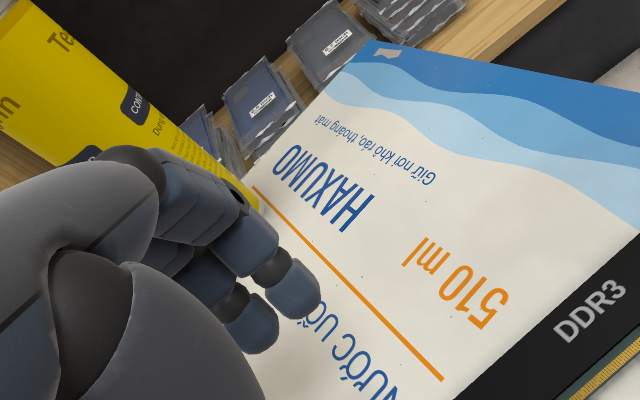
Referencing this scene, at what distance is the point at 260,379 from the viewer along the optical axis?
0.262 m

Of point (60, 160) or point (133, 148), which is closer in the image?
point (133, 148)

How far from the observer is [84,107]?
0.260m

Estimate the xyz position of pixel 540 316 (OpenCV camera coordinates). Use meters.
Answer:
(0.088, 0.046, 0.192)

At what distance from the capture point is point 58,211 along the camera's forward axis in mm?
74

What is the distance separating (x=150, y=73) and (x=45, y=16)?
0.541 m

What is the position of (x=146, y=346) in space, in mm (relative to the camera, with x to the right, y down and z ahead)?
(-24, 20, 67)

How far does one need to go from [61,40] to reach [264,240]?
0.187 meters

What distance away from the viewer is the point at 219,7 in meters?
0.745

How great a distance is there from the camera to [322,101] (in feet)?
1.300

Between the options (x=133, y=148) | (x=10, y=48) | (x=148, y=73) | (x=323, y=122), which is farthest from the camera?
(x=148, y=73)

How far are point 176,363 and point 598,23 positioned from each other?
0.603 m

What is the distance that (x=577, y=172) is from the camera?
21.9cm

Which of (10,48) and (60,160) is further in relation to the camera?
(60,160)

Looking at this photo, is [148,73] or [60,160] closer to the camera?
[60,160]

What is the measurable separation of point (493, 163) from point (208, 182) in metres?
0.169

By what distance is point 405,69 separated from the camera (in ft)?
1.150

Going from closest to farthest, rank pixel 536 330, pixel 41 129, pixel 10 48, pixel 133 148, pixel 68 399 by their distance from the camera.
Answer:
pixel 68 399 → pixel 133 148 → pixel 536 330 → pixel 10 48 → pixel 41 129

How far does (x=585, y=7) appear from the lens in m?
0.513

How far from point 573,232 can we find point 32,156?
66.7 cm

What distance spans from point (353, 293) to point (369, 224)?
0.143 feet

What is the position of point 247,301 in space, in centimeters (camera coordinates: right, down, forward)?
(-2.4, 3.4, 16.0)

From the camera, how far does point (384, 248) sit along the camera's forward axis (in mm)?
263
